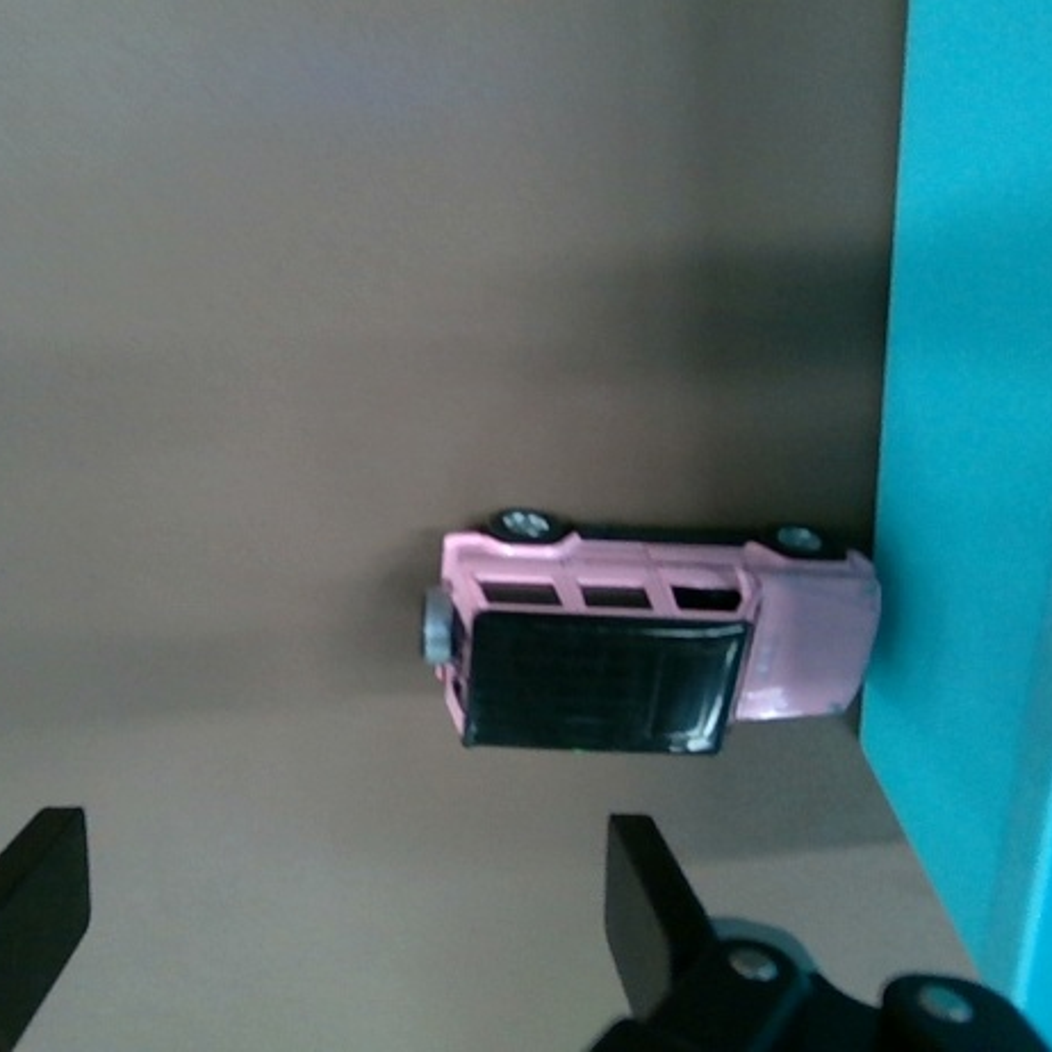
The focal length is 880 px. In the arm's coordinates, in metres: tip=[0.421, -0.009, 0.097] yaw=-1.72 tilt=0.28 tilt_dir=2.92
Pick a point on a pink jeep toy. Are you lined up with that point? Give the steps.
Pink jeep toy: pixel (659, 629)
Going straight down, the gripper lands at: (372, 644)
Error right in the image ≈ 0.063 m
Error up in the image ≈ 0.022 m
Image right, in the arm's axes = (cos(yaw), sin(yaw)) = (cos(-1.72), sin(-1.72)) = (-0.149, -0.989)
Image up, in the arm's axes = (-sin(yaw), cos(yaw)) = (0.989, -0.149)
Move = error right × image right + error up × image up = 0.063 × (-0.149, -0.989) + 0.022 × (0.989, -0.149) = (0.012, -0.066) m
Goal = tip + move = (0.421, -0.009) + (0.012, -0.066) = (0.433, -0.075) m
Length of the move = √(0.012² + (-0.066)²) = 0.067 m
Lined up (within 0.02 m)? 0.067 ≥ 0.02, so no
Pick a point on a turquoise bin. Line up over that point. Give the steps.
Turquoise bin: pixel (1000, 415)
Going straight down, the gripper lands at: (372, 644)
Error right in the image ≈ 0.115 m
Error up in the image ≈ 0.073 m
Image right, in the arm's axes = (cos(yaw), sin(yaw)) = (cos(-1.72), sin(-1.72)) = (-0.149, -0.989)
Image up, in the arm's axes = (-sin(yaw), cos(yaw)) = (0.989, -0.149)
Move = error right × image right + error up × image up = 0.115 × (-0.149, -0.989) + 0.073 × (0.989, -0.149) = (0.055, -0.125) m
Goal = tip + move = (0.421, -0.009) + (0.055, -0.125) = (0.476, -0.134) m
Length of the move = √(0.055² + (-0.125)²) = 0.137 m
Lined up already (within 0.02 m)? 0.137 ≥ 0.02, so no
